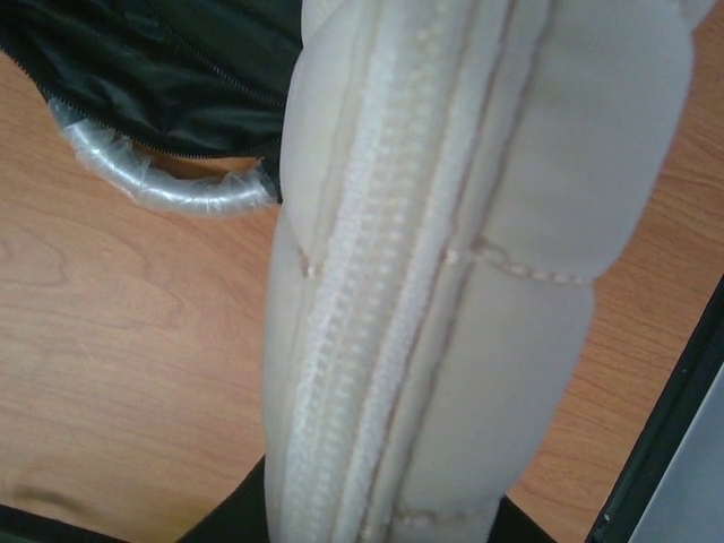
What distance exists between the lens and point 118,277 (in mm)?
233

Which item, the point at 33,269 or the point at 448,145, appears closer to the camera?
the point at 448,145

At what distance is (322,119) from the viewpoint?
0.06 metres

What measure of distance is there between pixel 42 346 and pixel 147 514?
11.2 cm

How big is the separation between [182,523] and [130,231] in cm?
17.1

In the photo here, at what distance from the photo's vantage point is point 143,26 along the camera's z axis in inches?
7.54

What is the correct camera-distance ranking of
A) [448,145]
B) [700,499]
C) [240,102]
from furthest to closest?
[700,499], [240,102], [448,145]

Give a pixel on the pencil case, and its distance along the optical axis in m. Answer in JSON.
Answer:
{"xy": [475, 260], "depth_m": 0.056}

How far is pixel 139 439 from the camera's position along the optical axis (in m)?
0.25

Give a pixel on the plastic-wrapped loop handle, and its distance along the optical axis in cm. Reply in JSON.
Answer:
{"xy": [170, 187], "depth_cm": 22.4}

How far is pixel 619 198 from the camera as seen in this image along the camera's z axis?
61 mm

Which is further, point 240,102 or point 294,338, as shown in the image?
point 240,102

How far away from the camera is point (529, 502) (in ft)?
0.90

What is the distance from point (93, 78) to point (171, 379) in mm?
154

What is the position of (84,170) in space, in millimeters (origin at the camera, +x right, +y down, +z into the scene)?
(-142, -51, 224)

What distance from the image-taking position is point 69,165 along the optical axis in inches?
8.77

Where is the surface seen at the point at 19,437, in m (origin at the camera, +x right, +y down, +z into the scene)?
(-0.189, 0.092, 0.241)

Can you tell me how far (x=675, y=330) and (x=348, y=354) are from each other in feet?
0.93

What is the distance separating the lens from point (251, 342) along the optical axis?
0.24 meters
